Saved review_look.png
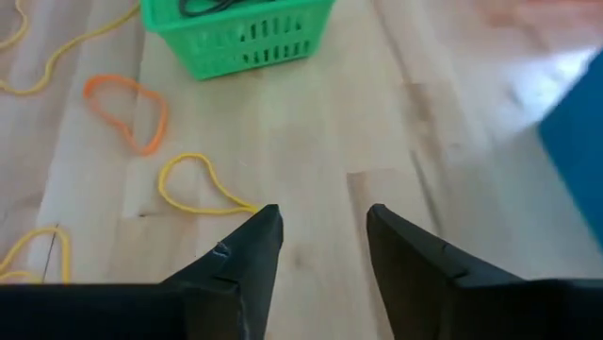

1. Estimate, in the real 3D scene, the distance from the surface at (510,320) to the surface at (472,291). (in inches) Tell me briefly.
My estimate is 0.4 inches.
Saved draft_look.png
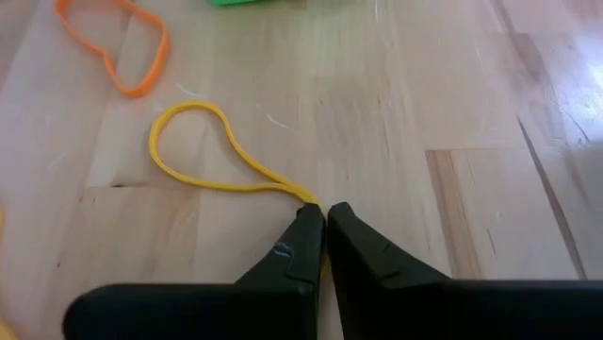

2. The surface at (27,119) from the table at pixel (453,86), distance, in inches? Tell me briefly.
The distance is about 7.4 inches.
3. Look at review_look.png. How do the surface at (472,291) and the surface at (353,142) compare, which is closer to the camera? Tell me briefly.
Going with the surface at (472,291).
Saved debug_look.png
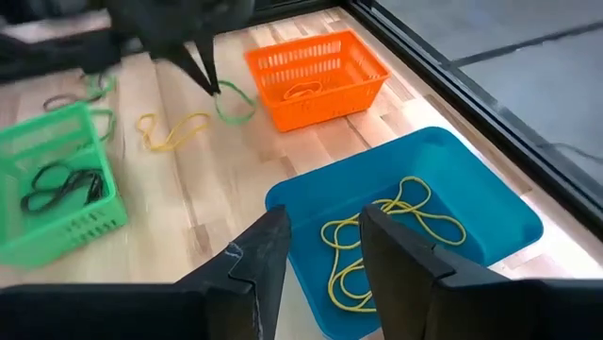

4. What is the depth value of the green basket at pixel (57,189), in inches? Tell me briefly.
Roughly 13.0 inches.
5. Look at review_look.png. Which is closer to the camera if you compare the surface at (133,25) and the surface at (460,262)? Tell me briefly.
That's the surface at (460,262).
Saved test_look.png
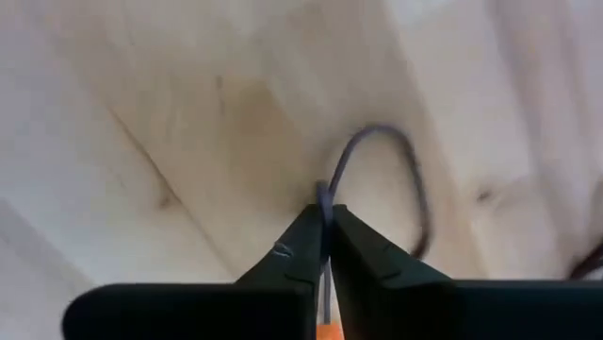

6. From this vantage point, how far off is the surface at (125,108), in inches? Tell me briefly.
Approximately 3.7 inches.
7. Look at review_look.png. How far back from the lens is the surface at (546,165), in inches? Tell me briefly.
Roughly 7.4 inches.
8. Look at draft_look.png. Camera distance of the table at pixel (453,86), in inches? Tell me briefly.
I'd say 5.6 inches.
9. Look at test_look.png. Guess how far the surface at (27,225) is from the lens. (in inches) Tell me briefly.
Roughly 4.0 inches.
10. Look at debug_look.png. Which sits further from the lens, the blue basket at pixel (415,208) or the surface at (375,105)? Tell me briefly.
I'd go with the surface at (375,105).
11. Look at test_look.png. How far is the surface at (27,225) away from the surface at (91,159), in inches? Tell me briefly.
1.3 inches
